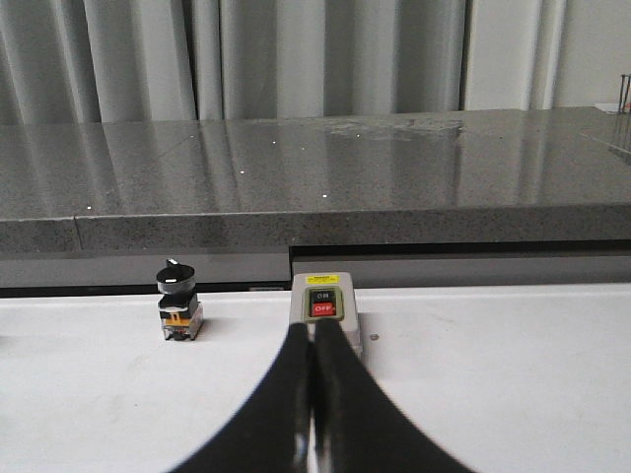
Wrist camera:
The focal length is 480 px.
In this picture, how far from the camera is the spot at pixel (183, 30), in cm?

around 103.7 cm

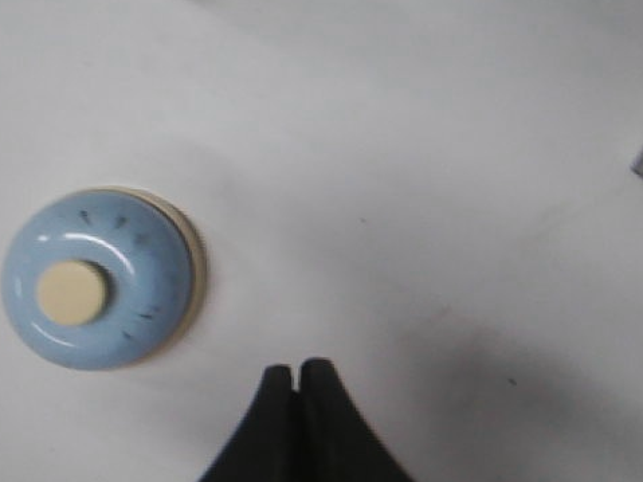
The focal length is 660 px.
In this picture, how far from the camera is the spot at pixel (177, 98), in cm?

around 23.0 cm

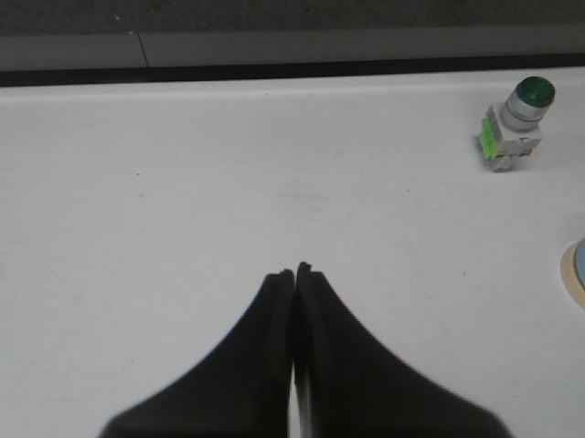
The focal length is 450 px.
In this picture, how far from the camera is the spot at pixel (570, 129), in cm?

around 39.8 cm

